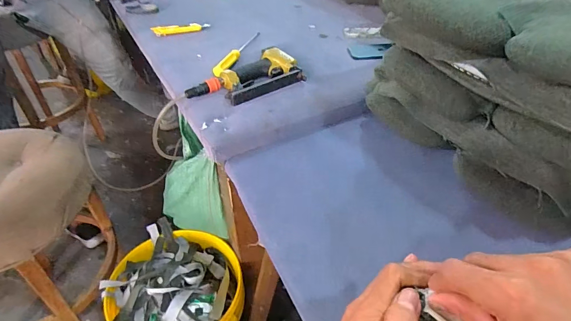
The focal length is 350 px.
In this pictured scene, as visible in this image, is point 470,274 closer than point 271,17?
Yes

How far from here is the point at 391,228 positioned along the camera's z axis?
1.743ft

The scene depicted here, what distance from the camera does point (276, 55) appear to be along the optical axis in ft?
2.658

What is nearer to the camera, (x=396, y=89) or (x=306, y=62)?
(x=396, y=89)

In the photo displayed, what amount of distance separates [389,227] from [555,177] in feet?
0.717

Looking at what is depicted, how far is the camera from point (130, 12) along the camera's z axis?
115.8 cm

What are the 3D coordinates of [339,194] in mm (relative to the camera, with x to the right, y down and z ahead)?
(87, 55, 571)

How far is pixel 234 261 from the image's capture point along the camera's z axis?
94.2 cm

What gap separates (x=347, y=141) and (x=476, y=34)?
0.294m

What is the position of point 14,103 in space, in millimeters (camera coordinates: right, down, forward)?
(-1053, -223, 1367)

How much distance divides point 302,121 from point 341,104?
10.0 cm

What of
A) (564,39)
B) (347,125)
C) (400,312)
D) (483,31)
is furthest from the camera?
(347,125)

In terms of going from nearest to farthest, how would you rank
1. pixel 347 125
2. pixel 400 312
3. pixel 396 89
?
pixel 400 312
pixel 396 89
pixel 347 125

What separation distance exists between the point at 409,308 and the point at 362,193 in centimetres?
32.1

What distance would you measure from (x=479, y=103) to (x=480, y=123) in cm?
3.1

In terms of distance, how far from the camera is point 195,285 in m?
0.877

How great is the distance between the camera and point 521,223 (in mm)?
504

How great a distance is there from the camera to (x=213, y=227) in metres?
0.939

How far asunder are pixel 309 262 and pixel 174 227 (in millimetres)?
617

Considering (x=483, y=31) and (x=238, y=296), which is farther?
(x=238, y=296)

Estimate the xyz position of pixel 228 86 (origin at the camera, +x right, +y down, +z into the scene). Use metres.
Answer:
(-0.120, -0.157, 0.745)

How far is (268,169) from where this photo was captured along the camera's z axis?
0.599 metres

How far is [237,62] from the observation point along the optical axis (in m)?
0.853
